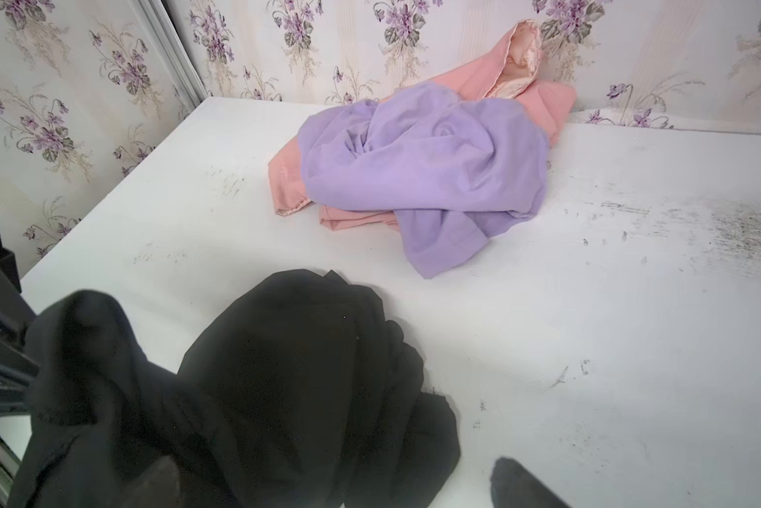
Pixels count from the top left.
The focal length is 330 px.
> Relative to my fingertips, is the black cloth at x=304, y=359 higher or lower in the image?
higher
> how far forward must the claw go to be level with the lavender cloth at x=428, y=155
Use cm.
~32.6 centimetres
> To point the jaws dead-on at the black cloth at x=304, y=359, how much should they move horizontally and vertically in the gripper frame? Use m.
0.021 metres left, 0.094 metres down
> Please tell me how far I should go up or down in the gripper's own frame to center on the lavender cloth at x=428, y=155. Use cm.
4.4 centimetres up
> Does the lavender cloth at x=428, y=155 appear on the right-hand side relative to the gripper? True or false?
true
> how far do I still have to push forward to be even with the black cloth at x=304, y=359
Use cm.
~16.6 centimetres
